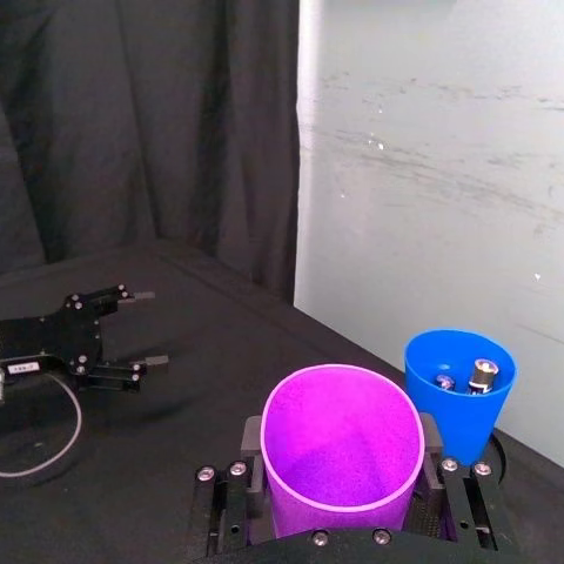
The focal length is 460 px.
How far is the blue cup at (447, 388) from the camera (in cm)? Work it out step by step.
Physical size ≈ 5.6 cm
Endpoints: (404, 369), (499, 412)
Size in pixels = sqrt((499 - 404)^2 + (412 - 369)^2) = 104 px
Depth = focal length * physical size / size in pixels = 460 * 5.6 / 104 = 24.8 cm
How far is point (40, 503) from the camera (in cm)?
37.9
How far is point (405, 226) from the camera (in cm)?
84.3
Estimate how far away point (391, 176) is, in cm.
83.3
